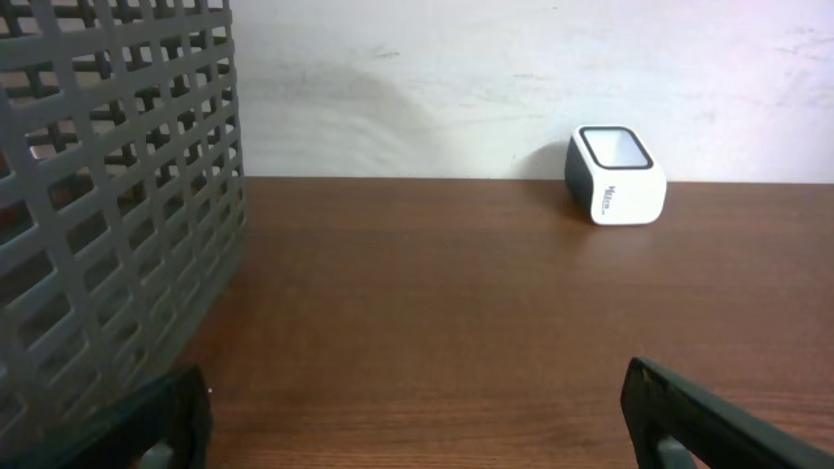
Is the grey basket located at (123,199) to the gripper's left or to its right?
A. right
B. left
B
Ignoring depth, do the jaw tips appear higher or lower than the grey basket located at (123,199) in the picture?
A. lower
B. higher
A
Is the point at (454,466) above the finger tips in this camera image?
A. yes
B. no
B
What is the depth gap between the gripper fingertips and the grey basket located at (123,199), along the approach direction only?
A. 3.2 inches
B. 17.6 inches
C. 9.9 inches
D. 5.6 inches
D
